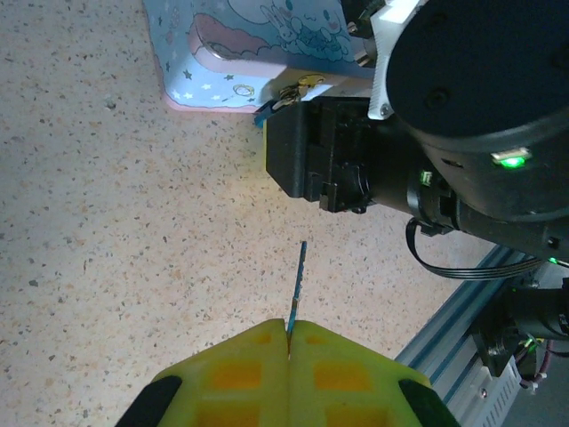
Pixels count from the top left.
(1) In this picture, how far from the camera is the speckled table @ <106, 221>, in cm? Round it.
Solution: 21 cm
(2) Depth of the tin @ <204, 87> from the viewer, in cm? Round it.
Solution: 21 cm
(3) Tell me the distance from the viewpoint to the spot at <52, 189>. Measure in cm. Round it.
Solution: 19 cm
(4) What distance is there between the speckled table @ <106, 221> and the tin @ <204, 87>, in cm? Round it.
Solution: 10 cm
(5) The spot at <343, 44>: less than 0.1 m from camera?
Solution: no
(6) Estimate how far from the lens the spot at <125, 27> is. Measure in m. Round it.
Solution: 0.24 m
